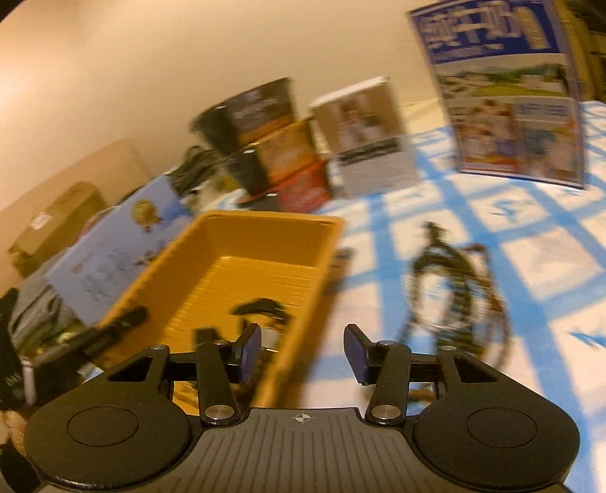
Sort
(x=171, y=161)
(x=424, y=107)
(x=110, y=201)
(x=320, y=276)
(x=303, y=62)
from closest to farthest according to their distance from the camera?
(x=320, y=276), (x=424, y=107), (x=303, y=62), (x=110, y=201), (x=171, y=161)

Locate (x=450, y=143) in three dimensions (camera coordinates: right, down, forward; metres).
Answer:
(0.327, -0.262, 0.522)

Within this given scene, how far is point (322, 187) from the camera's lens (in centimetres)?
52.4

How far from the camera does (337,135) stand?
1.403 feet

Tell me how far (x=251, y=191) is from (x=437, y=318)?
382 mm

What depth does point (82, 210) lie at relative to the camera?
0.769 m

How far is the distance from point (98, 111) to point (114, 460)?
176.9 centimetres

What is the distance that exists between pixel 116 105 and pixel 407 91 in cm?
149.3

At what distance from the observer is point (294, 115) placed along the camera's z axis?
46.5 cm

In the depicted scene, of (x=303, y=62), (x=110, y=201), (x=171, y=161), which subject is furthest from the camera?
(x=171, y=161)

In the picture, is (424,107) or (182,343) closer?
(182,343)

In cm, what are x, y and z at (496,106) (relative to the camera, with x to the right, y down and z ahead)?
(26.9, -21.5, 27.8)

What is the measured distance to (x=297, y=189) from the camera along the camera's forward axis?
19.44 inches

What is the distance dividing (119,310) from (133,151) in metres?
1.457

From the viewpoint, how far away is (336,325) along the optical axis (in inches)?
10.64

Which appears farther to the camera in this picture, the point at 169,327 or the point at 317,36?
the point at 317,36

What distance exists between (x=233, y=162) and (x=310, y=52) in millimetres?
884

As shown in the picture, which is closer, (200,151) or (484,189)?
(484,189)

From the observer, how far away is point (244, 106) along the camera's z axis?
0.402m

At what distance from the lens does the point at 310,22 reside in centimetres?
86.3

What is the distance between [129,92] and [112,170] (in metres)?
0.436

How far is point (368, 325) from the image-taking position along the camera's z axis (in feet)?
0.825

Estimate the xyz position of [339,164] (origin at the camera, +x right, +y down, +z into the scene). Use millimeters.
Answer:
(63, -166, 460)
